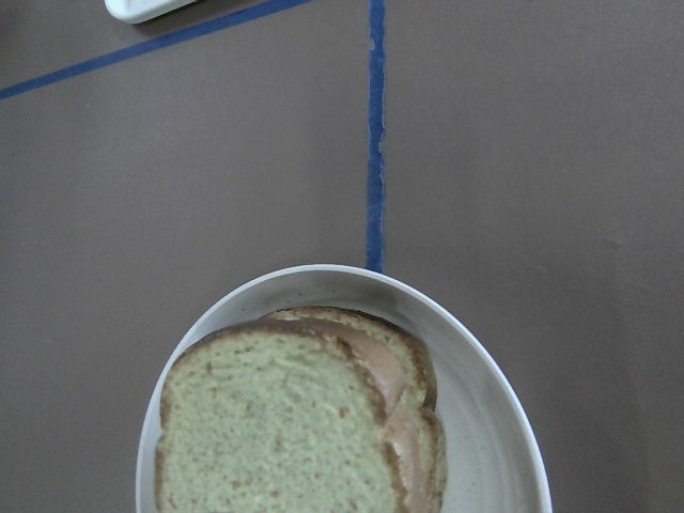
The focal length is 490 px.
Is it more than 89 millimetres from the camera to the point at <463, 435>?

Yep.

How much further away from here is the point at <88, 425> than the point at <377, 292>?

88 millimetres.

Depth-wise, which is further back, the point at <130, 405> or the point at <288, 368>?

The point at <130, 405>.

The point at <130, 405> and the point at <377, 292>: distance?

186 millimetres.

depth from camera for the point at <94, 97>

378 millimetres.

